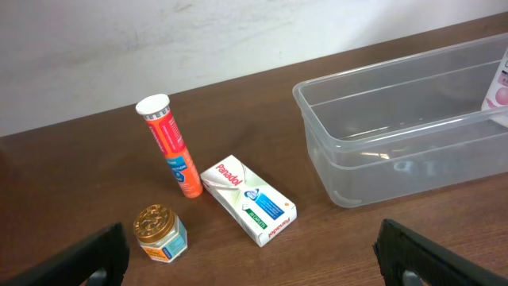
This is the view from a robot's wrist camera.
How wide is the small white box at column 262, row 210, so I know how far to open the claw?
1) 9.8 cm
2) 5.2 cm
2
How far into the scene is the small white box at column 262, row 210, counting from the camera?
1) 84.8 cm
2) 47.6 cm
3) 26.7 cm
3
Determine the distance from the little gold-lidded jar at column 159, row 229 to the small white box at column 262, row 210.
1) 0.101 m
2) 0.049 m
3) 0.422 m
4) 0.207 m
1
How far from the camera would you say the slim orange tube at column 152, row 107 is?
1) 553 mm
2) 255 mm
2
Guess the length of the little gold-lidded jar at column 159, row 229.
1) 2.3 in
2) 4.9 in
1
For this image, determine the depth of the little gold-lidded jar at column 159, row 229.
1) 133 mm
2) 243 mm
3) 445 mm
2
